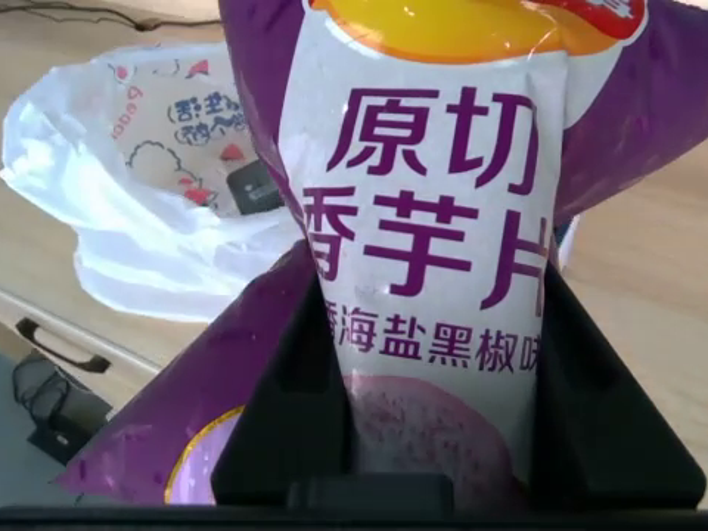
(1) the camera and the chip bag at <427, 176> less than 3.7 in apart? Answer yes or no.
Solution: Yes.
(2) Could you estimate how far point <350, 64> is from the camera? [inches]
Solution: 3.0
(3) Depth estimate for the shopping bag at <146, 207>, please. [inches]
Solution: 13.5
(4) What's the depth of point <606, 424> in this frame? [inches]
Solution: 2.6
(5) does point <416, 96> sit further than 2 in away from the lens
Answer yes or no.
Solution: Yes.
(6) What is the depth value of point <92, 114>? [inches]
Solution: 16.6
